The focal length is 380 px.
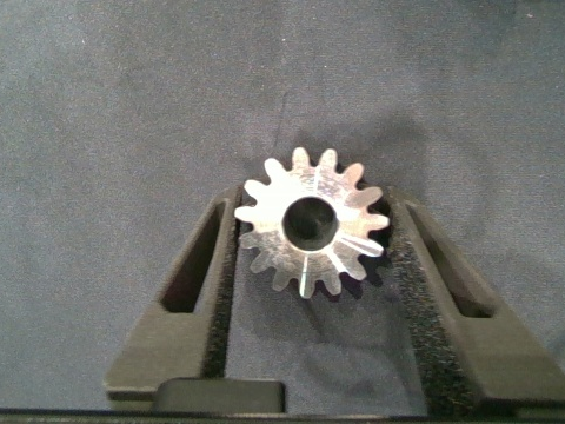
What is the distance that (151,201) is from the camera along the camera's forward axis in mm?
132

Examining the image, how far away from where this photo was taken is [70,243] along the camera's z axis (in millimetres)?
136

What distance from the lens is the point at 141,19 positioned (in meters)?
0.125

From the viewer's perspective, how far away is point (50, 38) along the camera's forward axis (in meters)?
0.127

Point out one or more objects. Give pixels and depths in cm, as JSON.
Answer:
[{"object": "smaller gear", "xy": [313, 224], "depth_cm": 12.1}]

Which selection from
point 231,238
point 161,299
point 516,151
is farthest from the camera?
point 516,151

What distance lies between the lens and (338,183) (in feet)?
0.345

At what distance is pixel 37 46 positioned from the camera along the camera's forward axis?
0.128 m

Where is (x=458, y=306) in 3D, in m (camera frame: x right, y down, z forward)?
(0.041, 0.022, 0.088)

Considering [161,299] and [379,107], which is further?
[379,107]

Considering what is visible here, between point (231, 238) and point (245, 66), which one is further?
point (245, 66)

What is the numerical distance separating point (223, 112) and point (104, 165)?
0.149 feet

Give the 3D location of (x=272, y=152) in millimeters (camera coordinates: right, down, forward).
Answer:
(-3, -20, 128)

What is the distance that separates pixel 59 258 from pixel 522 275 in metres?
0.162

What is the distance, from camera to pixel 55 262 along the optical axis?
0.137 m

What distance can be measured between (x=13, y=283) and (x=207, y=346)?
11.0cm

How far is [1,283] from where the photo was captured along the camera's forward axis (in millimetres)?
139

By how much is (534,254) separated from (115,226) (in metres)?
0.144
